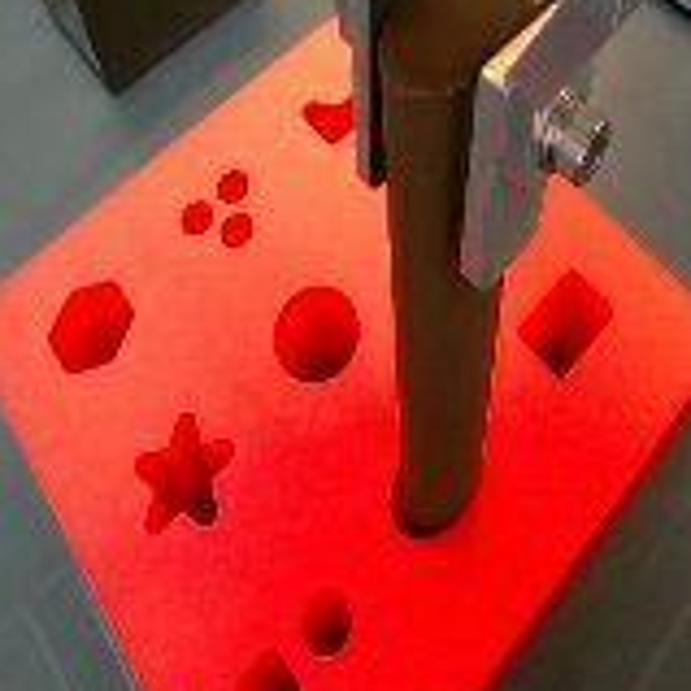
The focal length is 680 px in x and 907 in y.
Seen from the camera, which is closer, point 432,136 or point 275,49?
point 432,136

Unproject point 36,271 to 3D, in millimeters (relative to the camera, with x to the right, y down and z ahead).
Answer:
(-133, -24, 306)

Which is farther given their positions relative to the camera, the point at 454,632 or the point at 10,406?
the point at 10,406

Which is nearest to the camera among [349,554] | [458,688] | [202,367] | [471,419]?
[471,419]

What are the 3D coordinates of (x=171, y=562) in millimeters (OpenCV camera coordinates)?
(-61, 57, 245)

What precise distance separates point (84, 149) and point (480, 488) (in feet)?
0.94

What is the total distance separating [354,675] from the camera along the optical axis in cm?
22.3

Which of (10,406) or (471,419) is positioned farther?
(10,406)

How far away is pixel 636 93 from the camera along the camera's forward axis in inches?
14.99

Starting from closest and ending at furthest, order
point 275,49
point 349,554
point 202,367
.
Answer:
point 349,554 < point 202,367 < point 275,49

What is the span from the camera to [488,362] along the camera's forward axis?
18.3 centimetres

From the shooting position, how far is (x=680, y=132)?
0.37m

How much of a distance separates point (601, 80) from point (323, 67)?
0.17 metres

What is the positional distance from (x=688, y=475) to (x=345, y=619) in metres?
0.16

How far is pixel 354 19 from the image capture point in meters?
0.13

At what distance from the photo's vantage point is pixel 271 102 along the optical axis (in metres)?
0.33

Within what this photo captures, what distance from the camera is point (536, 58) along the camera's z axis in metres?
0.10

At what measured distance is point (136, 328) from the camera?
0.29m

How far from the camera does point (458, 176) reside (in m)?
0.13

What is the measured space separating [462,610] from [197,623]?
0.09 meters

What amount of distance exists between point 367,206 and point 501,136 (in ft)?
0.64

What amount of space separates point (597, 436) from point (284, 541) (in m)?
0.12

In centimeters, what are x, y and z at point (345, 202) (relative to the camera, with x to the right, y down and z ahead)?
(0.0, -4.8, 30.5)
